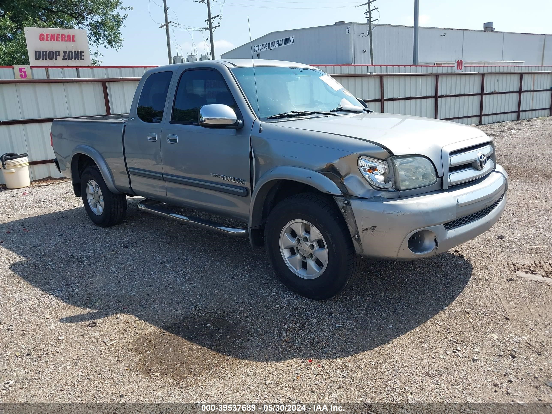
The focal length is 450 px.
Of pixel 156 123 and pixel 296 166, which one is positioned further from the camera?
pixel 156 123

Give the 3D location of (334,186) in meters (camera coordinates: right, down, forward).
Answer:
(0.44, -0.16, 3.38)

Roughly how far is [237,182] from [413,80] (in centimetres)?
1616

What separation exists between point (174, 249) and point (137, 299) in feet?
4.20

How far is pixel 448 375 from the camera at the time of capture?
2826mm

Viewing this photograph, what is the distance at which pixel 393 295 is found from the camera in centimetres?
392

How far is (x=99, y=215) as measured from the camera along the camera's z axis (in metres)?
6.33

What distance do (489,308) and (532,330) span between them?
0.39 m

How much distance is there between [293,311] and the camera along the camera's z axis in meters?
3.72

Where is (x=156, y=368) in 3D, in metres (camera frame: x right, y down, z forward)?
(-0.81, 1.09, 3.06)

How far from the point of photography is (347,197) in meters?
3.36

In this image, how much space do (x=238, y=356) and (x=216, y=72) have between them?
9.00 ft

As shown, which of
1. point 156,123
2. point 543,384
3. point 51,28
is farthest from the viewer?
point 51,28

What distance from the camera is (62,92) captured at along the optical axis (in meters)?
11.2

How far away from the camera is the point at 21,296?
4250 mm

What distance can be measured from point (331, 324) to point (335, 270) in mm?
412

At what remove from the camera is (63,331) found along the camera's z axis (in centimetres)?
359

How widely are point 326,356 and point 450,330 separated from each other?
97cm

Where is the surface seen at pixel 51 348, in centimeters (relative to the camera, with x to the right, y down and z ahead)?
(-166, 104, 336)

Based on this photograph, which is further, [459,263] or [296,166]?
[459,263]

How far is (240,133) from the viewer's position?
4.09m

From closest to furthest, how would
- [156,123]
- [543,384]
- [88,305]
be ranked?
1. [543,384]
2. [88,305]
3. [156,123]

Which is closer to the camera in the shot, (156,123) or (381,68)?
(156,123)
